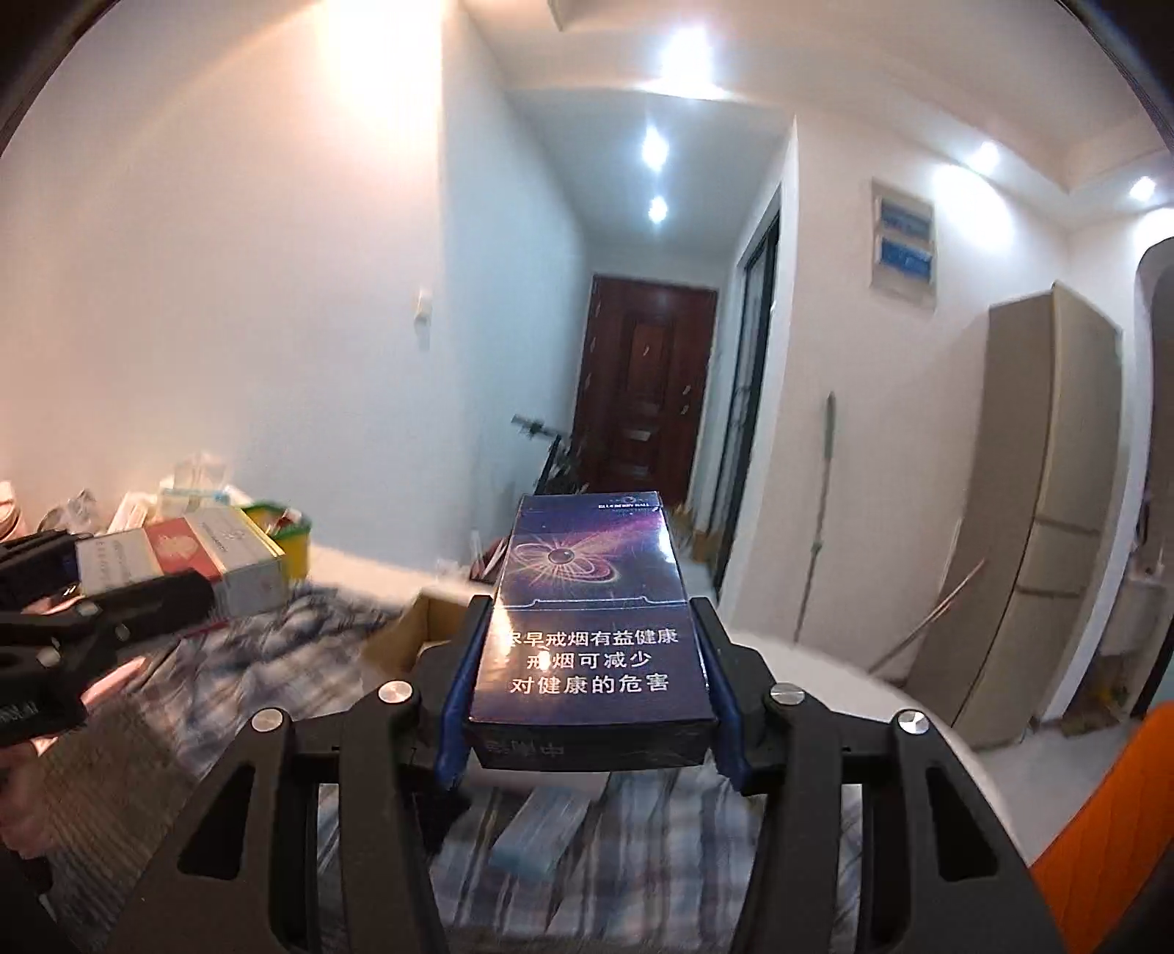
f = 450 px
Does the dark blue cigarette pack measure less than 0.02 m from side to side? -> no
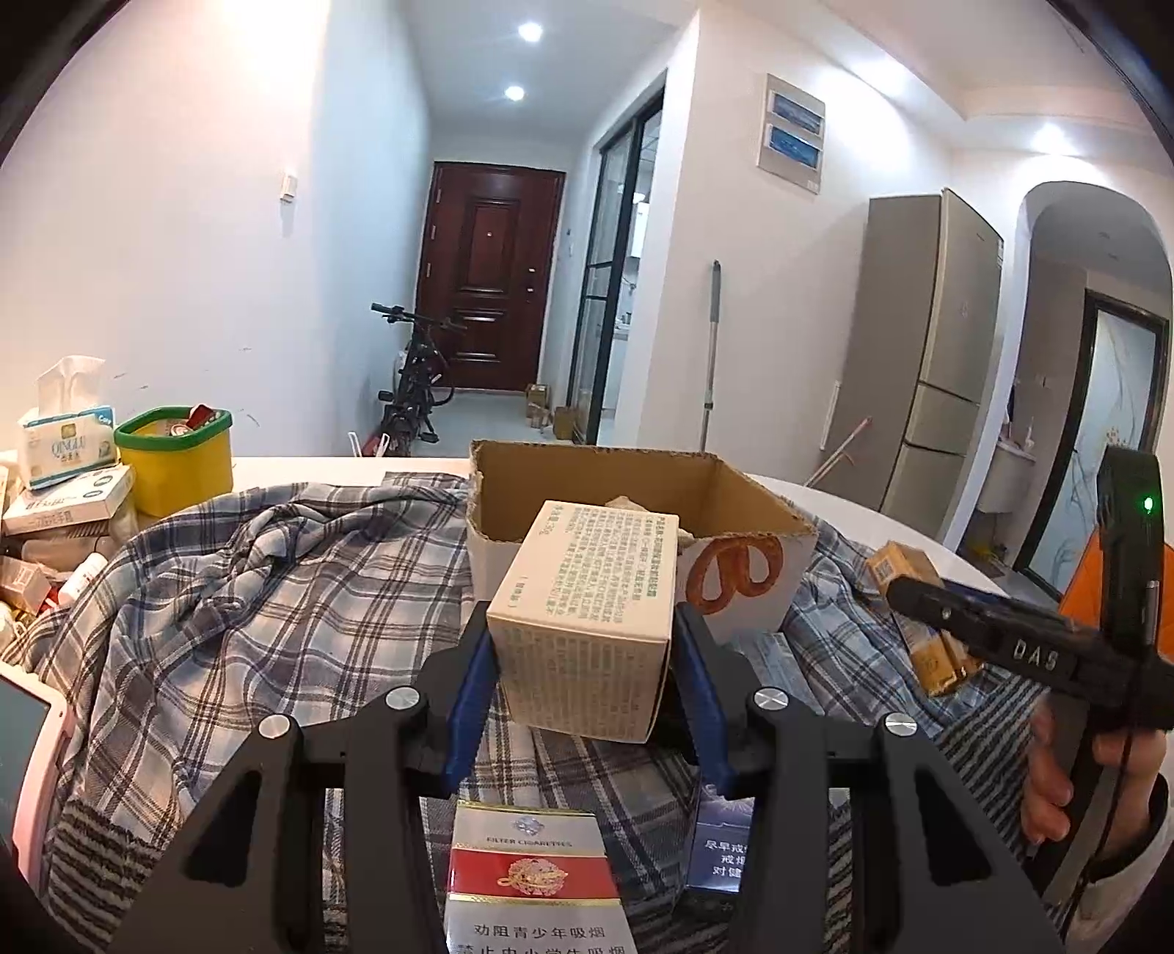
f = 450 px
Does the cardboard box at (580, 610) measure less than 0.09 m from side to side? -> yes
